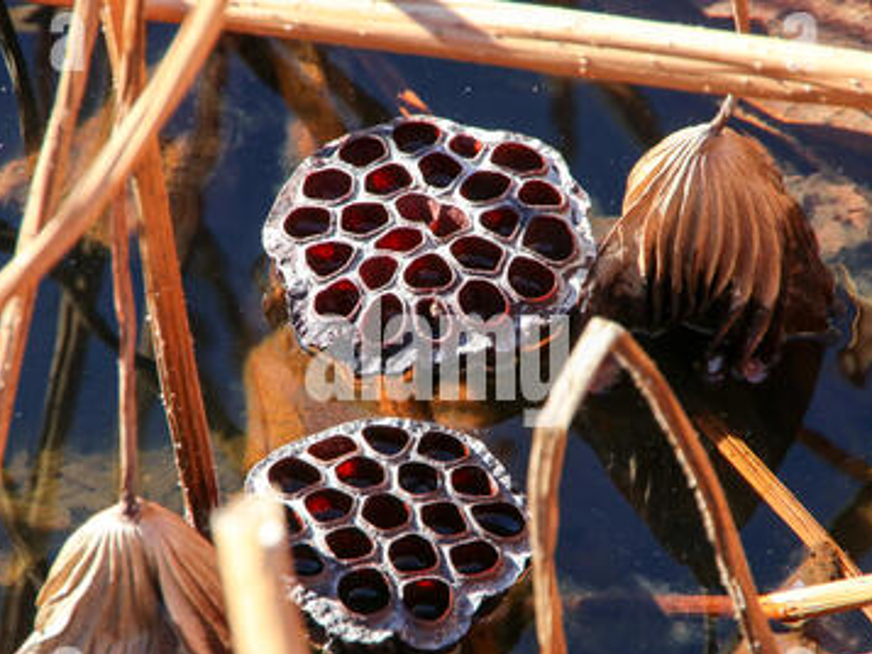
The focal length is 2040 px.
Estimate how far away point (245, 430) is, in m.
0.616
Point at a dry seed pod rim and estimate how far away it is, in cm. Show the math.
Pixel: (443, 196)
Endpoints: (269, 255), (589, 225)
Apparent size = √((589 − 269)² + (255 − 225)²) = 321 px
True size ≈ 9.8 cm
Distance = focal length × true size / apparent size = 2040 × 9.8 / 321 = 62.3 cm
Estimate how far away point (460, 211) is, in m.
0.634
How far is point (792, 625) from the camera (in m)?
0.567
